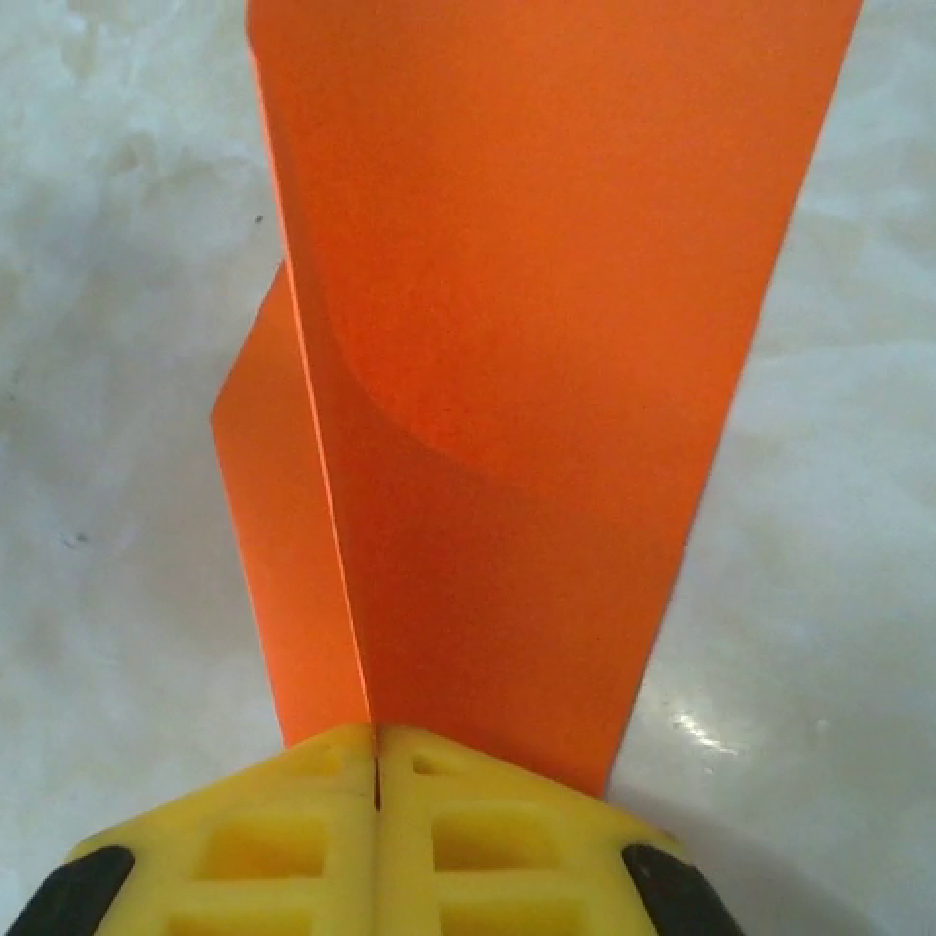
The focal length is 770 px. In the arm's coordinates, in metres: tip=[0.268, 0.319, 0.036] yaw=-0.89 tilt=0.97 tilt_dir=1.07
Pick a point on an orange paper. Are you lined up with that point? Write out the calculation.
Orange paper: at (535, 195)
Where the gripper would land if lowered straight down: (457, 774)
Offset right in the image ≈ 0.025 m
Offset up in the image ≈ 0.092 m
Image right, in the arm's axes = (cos(yaw), sin(yaw)) = (cos(-0.89), sin(-0.89)) = (0.629, -0.777)
Image up, in the arm's axes = (-sin(yaw), cos(yaw)) = (0.777, 0.629)
Move = offset right * image right + offset up * image up = 0.025 * (0.629, -0.777) + 0.092 * (0.777, 0.629) = (0.087, 0.038) m
Target = tip + move = (0.268, 0.319) + (0.087, 0.038) = (0.355, 0.357) m
Length of the move = sqrt(0.087^2 + 0.038^2) = 0.095 m
Lined up (within 0.02 m)? 0.095 >= 0.02, so no
